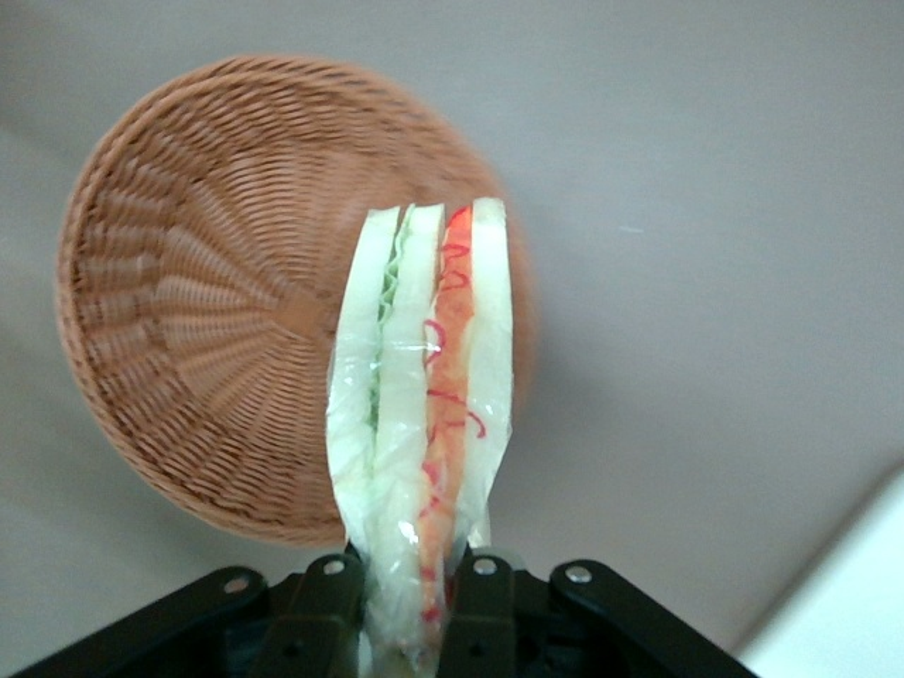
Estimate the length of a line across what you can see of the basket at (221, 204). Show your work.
True size: about 28.4 cm
Edges: (151, 485), (346, 64)
Size in the image = sqrt((346 - 151)^2 + (485 - 64)^2) = 464 px
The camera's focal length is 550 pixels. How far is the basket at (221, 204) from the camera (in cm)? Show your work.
Depth = focal length * true size / size in the image = 550 * 28.4 / 464 = 33.7 cm
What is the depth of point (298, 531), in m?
0.352
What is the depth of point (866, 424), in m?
0.356
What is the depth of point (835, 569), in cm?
37.4
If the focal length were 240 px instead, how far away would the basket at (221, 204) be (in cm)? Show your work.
Depth = focal length * true size / size in the image = 240 * 28.4 / 464 = 14.7 cm
